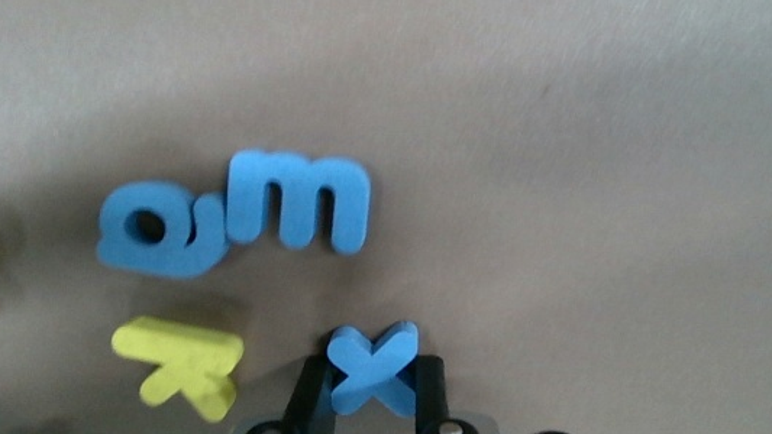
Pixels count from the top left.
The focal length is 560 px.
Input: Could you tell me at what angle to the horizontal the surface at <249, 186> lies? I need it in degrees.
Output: 3
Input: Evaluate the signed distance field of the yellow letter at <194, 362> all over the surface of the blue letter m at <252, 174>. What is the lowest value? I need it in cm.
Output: 2.7
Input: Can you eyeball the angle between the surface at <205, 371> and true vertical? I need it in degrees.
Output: 81
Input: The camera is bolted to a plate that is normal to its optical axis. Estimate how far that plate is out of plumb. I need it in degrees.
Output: 80
